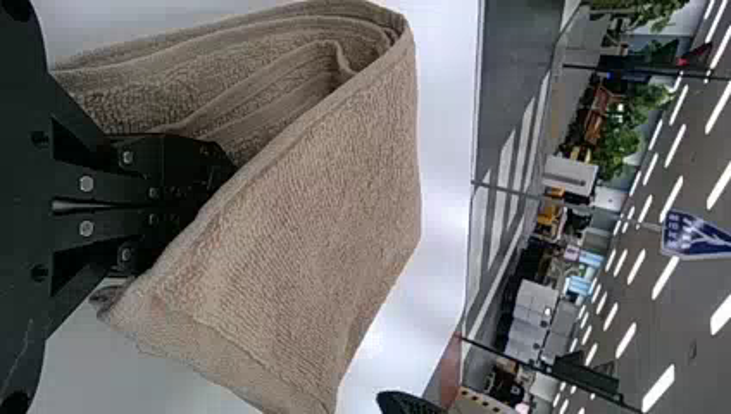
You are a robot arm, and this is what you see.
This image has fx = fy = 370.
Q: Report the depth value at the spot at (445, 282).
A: Its depth is about 581 millimetres.
